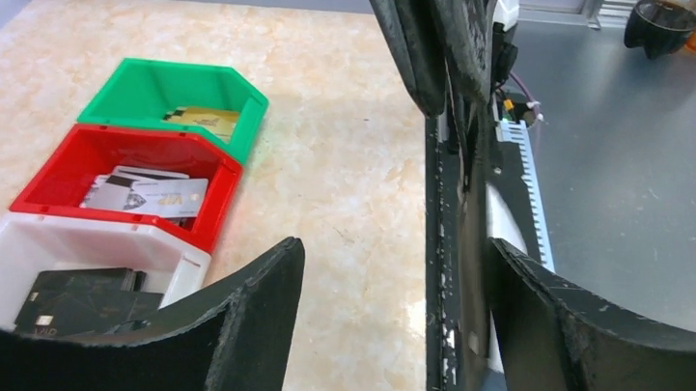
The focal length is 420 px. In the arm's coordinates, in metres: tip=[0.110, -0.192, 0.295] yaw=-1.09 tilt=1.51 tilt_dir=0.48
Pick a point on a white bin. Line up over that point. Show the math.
White bin: at (33, 243)
Going straight down, the gripper lands at: (393, 249)
Error right in the image ≈ -0.358 m
Error up in the image ≈ 0.131 m
Image right, in the arm's axes = (cos(yaw), sin(yaw)) = (cos(-1.09), sin(-1.09)) = (0.462, -0.887)
Image up, in the arm's axes = (-sin(yaw), cos(yaw)) = (0.887, 0.462)
Move = error right × image right + error up × image up = -0.358 × (0.462, -0.887) + 0.131 × (0.887, 0.462) = (-0.049, 0.378) m
Target = tip + move = (0.110, -0.192) + (-0.049, 0.378) = (0.061, 0.186) m
Length of the move = √((-0.049)² + 0.378²) = 0.381 m
Already lined up (within 0.02 m)? 0.381 ≥ 0.02, so no
